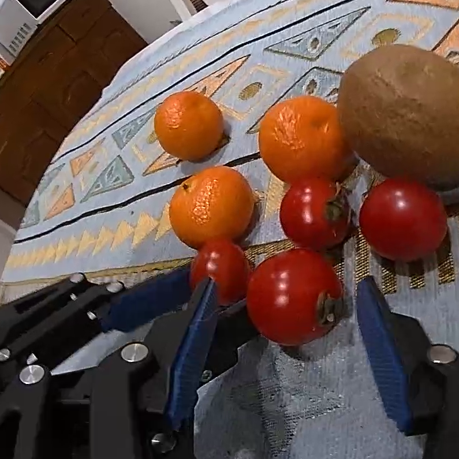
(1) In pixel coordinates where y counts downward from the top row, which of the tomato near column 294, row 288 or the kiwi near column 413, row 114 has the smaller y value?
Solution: The kiwi
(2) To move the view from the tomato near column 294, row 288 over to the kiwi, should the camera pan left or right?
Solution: Right
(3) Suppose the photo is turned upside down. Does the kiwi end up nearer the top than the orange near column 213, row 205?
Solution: No
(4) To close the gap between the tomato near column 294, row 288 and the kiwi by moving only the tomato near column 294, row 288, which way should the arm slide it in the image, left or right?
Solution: Right
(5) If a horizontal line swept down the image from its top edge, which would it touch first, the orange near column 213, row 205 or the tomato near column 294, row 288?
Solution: The orange
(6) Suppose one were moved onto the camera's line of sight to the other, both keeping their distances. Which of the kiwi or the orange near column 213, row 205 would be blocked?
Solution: The orange
